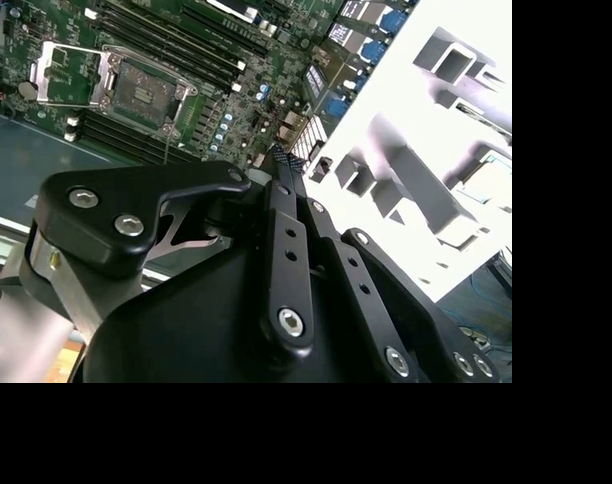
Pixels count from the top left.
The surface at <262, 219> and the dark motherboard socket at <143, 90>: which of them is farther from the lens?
the dark motherboard socket at <143, 90>

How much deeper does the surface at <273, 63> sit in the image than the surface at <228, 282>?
0.245 m

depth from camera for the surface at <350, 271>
0.088 m

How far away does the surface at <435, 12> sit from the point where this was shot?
0.161 m

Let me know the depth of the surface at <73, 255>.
0.072 m

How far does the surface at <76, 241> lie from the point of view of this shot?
0.070 m

